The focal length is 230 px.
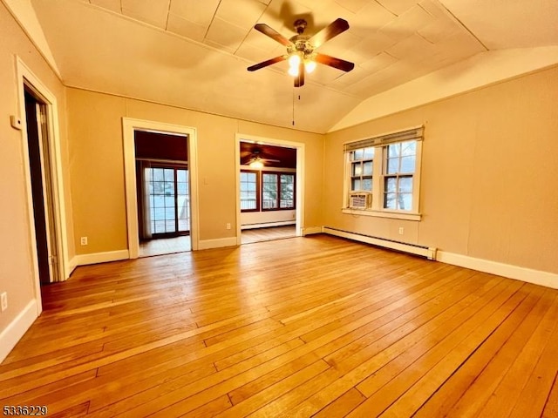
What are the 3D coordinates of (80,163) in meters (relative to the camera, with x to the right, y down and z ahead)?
(-2.84, -0.65, 3.27)

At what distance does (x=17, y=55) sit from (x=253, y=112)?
10.1ft

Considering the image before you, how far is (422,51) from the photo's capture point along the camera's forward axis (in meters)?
3.03

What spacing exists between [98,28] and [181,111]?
1.52 m

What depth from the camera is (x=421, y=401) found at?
1202 millimetres

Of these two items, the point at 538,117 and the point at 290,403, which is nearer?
the point at 290,403

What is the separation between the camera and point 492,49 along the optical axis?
2918 mm

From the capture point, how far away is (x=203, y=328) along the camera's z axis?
184cm

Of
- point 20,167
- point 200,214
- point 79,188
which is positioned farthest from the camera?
point 200,214

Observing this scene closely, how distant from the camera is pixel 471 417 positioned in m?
1.12

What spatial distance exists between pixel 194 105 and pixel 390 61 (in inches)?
123

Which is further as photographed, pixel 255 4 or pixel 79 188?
pixel 79 188

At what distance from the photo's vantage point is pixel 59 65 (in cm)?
278

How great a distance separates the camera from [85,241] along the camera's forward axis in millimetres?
3359

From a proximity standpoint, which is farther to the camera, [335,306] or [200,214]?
[200,214]

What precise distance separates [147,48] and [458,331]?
4.35 metres

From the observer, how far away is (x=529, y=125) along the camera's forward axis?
2.76 m

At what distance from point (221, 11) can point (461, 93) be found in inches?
133

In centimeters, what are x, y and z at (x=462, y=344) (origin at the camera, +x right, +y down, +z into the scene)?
(134, 99, 167)

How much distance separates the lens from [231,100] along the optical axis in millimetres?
3977

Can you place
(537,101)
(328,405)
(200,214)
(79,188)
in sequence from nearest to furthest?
1. (328,405)
2. (537,101)
3. (79,188)
4. (200,214)

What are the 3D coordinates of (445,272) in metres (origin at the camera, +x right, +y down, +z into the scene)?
(2.28, 0.87, 3.13)

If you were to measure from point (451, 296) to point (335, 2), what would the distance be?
10.6 ft
